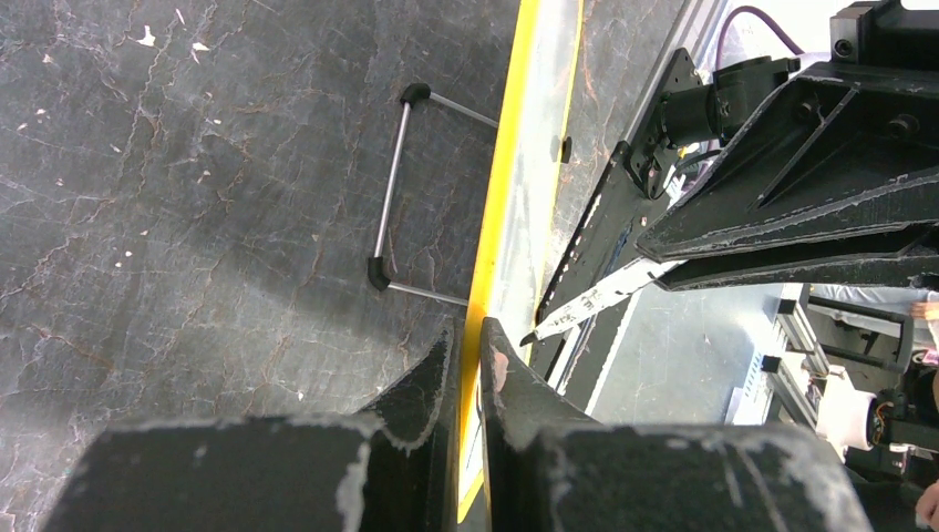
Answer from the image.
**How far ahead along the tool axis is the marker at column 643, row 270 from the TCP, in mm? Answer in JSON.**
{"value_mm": 26}

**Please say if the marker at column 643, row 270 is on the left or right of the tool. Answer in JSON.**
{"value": "right"}

